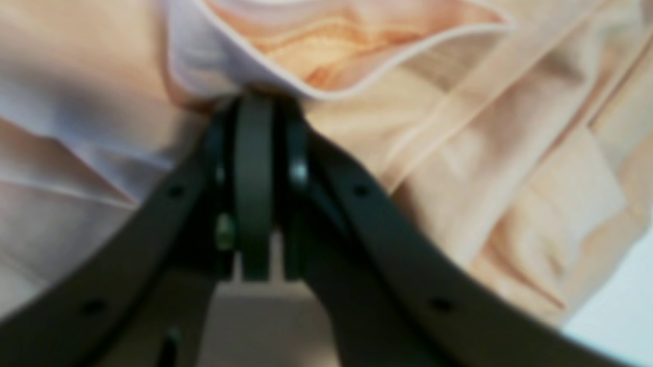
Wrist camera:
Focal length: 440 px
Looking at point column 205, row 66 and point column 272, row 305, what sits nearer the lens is point column 205, row 66.
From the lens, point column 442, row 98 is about 132 mm away.
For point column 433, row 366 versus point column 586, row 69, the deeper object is point column 586, row 69.
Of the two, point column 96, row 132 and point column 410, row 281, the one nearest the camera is point column 410, row 281.
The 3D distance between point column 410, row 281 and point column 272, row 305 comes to 77 mm.
